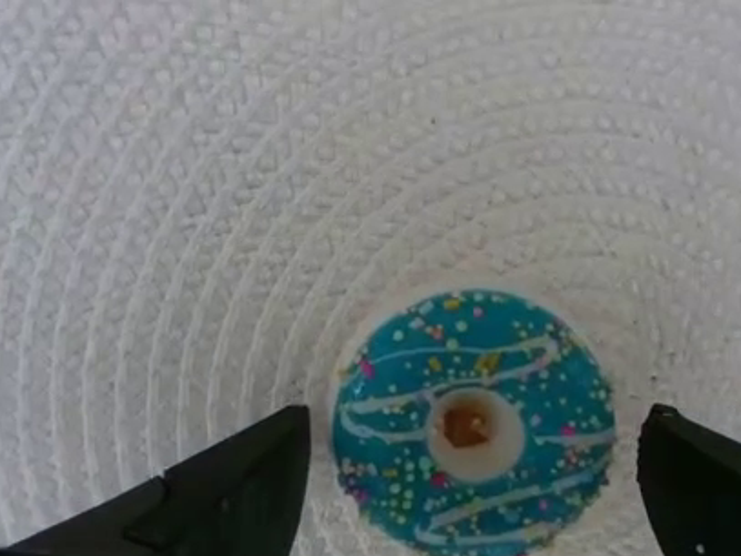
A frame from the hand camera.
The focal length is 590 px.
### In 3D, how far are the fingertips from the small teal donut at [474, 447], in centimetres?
The fingertips are 1.9 cm from the small teal donut at [474, 447].

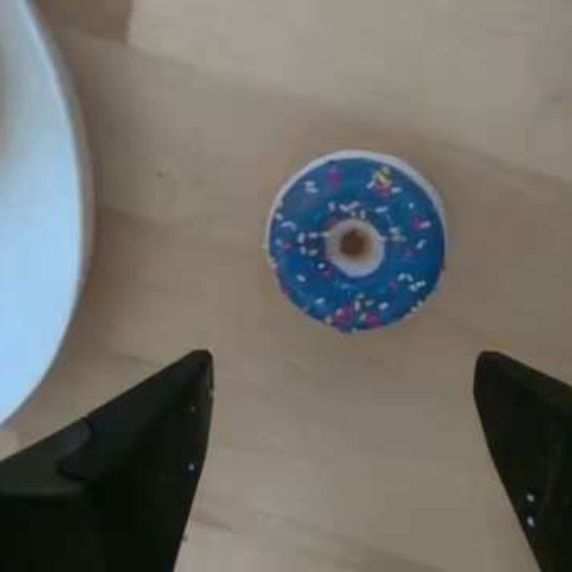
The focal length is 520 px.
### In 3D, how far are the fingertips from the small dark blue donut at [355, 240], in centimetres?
The fingertips are 4.5 cm from the small dark blue donut at [355, 240].

